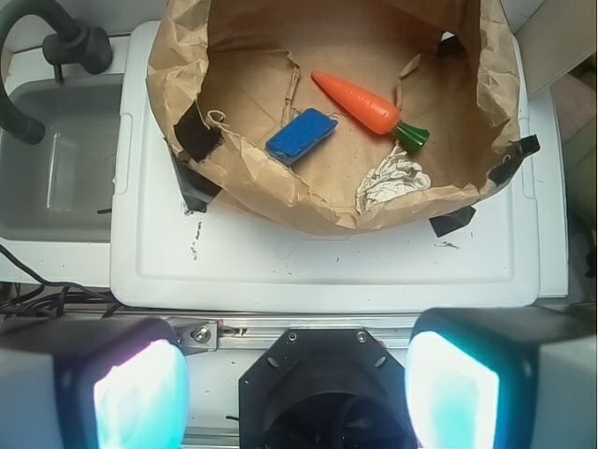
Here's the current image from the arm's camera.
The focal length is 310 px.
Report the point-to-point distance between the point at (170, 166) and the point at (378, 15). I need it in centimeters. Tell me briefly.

About 24.2 centimetres, straight-line.

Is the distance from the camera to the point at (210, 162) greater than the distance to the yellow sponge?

I can't tell, because I don't see any yellow sponge.

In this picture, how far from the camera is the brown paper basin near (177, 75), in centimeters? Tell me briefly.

About 18.7 centimetres.

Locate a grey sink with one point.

(56, 159)

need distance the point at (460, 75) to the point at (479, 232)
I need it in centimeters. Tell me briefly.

About 14.6 centimetres apart.

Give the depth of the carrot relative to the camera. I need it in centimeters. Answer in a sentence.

The carrot sits about 27.5 centimetres away.

